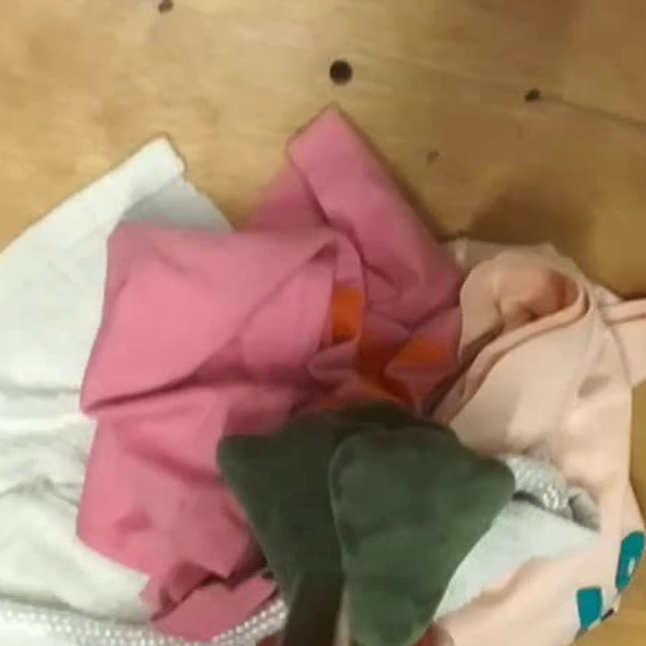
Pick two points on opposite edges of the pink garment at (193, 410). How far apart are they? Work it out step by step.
Real span ≈ 19.8 cm
Endpoints: (87, 542), (384, 175)
Apparent span = √((384 - 87)² + (542 - 175)²) = 472 px
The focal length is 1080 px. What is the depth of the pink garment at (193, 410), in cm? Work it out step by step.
Distance from the camera = focal length × real span / apparent span = 1080 × 19.8 / 472 = 45.3 cm
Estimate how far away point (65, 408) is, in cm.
46.9
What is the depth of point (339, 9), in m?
0.417
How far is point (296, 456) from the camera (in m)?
0.386
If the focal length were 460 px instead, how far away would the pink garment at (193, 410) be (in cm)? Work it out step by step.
Distance from the camera = focal length × real span / apparent span = 460 × 19.8 / 472 = 19.3 cm
